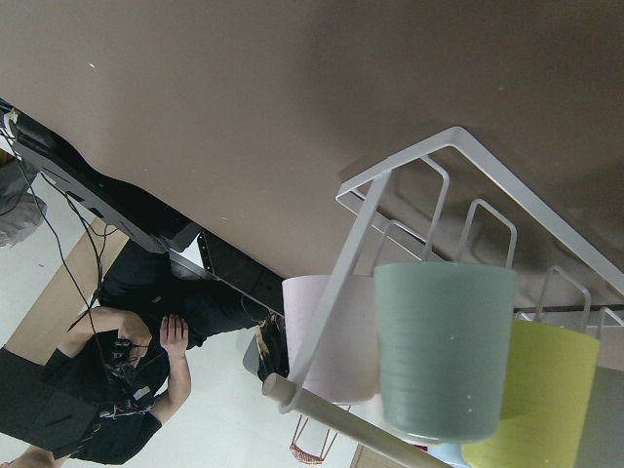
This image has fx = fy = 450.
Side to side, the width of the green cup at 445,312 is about 6.2 cm.
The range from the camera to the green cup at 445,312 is 21.1 cm.
